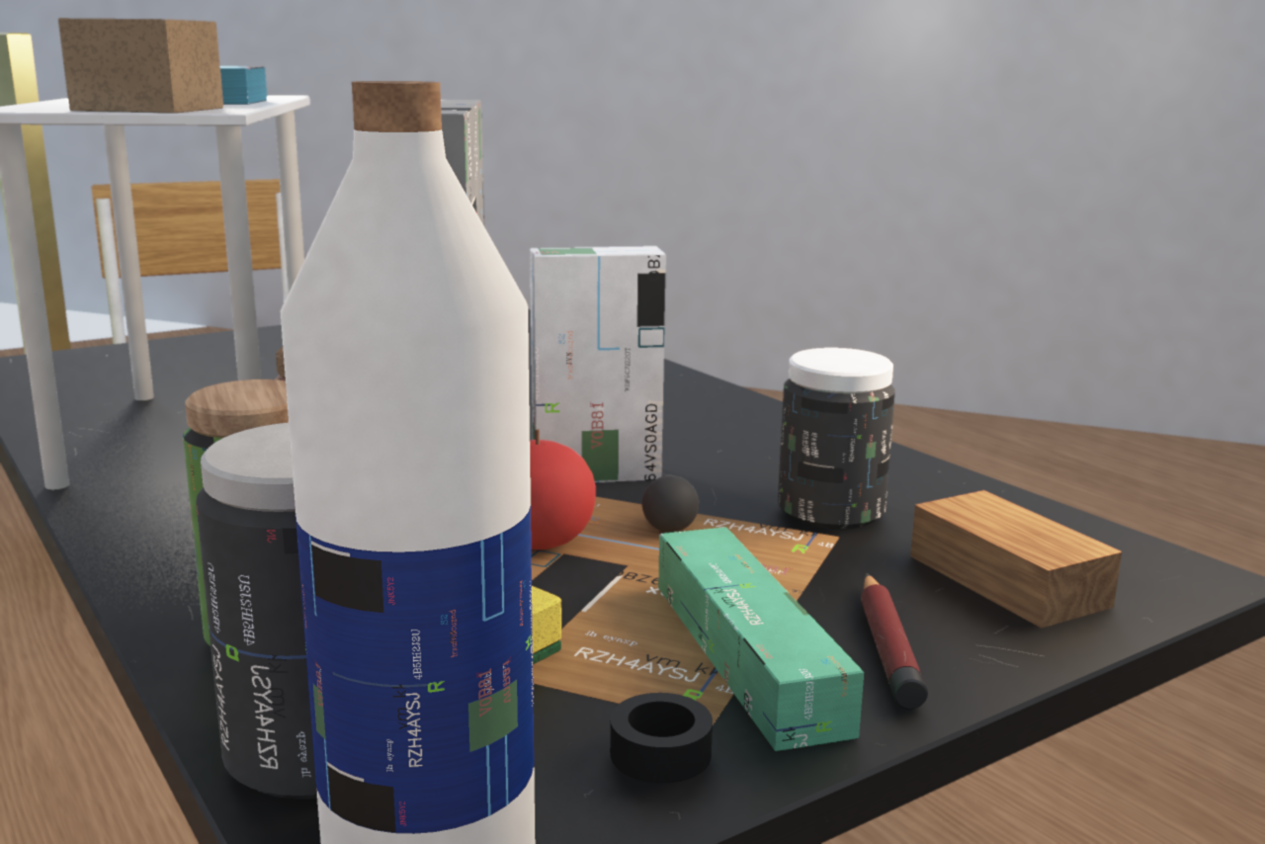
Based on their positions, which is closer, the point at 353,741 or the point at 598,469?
the point at 353,741

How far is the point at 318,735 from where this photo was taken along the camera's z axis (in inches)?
18.10

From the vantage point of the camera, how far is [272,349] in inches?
52.15

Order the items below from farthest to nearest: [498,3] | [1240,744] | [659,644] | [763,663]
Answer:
[498,3] > [1240,744] > [659,644] > [763,663]

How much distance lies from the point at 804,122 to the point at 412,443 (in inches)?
146.77

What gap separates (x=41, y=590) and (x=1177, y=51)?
10.973 feet

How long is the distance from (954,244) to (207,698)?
3565mm

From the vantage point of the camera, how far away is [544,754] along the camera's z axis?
22.58 inches

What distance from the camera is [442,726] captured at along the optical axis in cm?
44.0

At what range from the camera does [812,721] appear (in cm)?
57.8

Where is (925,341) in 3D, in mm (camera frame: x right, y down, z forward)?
(977, -269, 3996)

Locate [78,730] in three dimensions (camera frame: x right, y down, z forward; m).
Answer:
(-0.966, 0.539, 2.090)

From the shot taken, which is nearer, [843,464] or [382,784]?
[382,784]

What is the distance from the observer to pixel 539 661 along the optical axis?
0.659 metres

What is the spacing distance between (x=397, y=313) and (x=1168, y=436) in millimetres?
3822

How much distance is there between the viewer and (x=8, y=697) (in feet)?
7.197

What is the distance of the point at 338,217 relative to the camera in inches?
16.06

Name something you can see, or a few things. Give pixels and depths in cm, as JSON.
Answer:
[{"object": "ball", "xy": [670, 503], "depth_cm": 81.5}, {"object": "box", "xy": [761, 640], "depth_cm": 60.6}]
